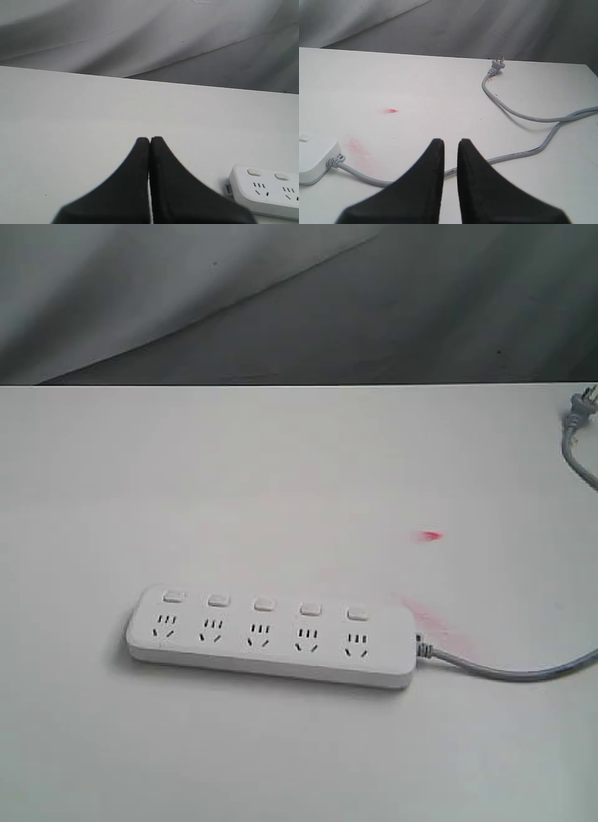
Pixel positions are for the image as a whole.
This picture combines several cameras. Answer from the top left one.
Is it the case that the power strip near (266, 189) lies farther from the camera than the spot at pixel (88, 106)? no
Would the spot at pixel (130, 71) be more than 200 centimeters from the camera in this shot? no
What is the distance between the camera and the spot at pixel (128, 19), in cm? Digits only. 82.1
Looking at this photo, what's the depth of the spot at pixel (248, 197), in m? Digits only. 0.311
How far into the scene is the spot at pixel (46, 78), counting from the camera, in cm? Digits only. 65.6
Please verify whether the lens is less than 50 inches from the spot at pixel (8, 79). yes
